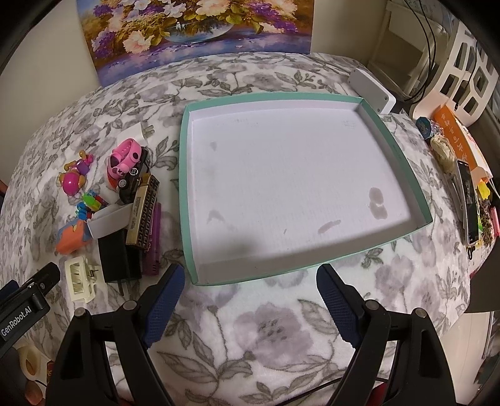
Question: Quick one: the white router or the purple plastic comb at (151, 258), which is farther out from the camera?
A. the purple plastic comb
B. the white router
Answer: B

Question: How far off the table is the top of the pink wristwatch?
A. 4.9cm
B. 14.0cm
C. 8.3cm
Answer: A

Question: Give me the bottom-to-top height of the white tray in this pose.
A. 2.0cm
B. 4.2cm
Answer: A

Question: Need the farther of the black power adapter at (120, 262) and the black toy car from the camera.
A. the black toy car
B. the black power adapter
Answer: A

